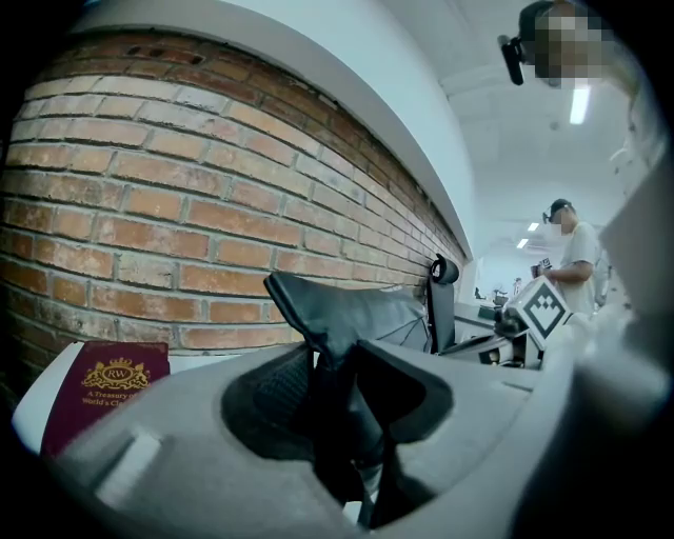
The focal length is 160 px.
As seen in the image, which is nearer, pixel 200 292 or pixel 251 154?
pixel 200 292

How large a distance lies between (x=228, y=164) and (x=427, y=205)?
3.133 ft

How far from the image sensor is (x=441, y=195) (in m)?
0.689

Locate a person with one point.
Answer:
[573,263]

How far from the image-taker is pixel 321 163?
1.210 feet

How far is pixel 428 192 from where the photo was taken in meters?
0.704

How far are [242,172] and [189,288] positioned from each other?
0.244 metres

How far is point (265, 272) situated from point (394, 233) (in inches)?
20.05

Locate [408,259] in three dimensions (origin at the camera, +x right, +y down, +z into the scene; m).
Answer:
(0.339, -0.040, 0.719)

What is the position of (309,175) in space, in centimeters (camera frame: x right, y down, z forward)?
(-6.7, -22.5, 35.2)

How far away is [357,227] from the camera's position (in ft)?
1.567

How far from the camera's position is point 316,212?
0.379 meters

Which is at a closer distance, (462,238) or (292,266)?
(292,266)

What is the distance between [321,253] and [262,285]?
0.165m

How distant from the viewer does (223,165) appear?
233mm

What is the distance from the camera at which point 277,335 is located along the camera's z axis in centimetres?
34.7

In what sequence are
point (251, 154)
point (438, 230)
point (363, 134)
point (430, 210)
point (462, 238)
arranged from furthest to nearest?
1. point (462, 238)
2. point (438, 230)
3. point (430, 210)
4. point (363, 134)
5. point (251, 154)

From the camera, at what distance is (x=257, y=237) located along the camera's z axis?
0.979ft
